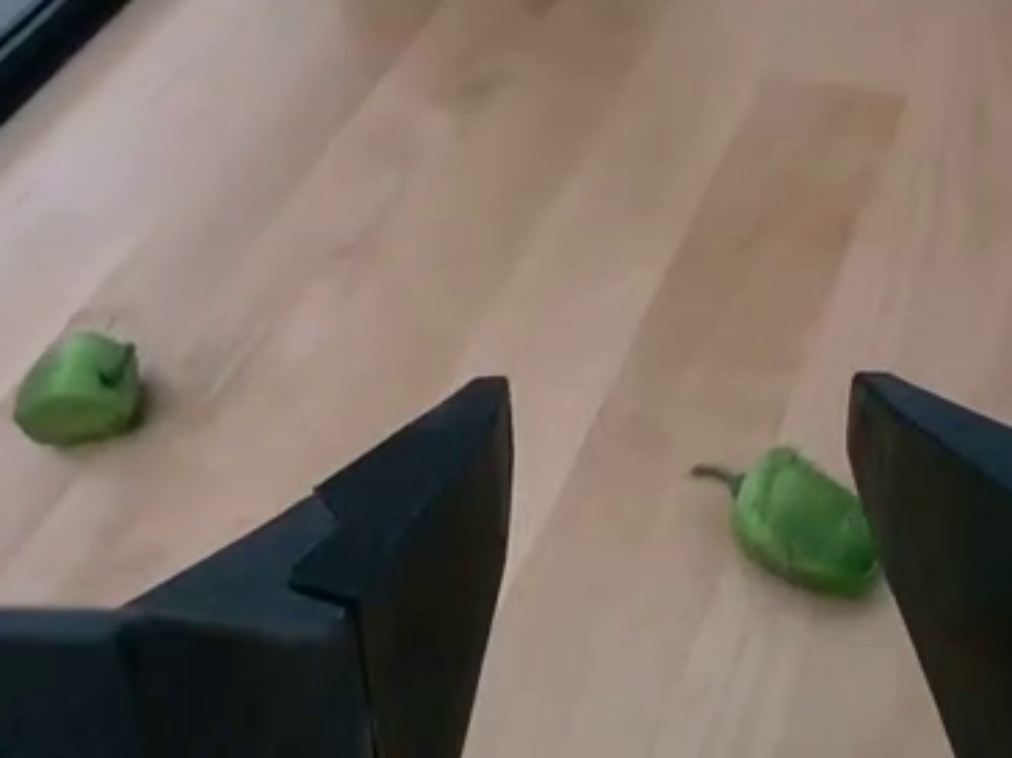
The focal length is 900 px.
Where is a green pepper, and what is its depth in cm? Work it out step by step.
Position in the image: (800, 524)
Opposite edges: (755, 563), (823, 472)
Apparent size = √((823 − 755)² + (563 − 472)²) = 114 px
Physical size ≈ 2.6 cm
Distance = focal length × physical size / apparent size = 900 × 2.6 / 114 = 20.5 cm
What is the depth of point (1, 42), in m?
0.39
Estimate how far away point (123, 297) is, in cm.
30.5
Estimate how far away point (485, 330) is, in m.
0.27
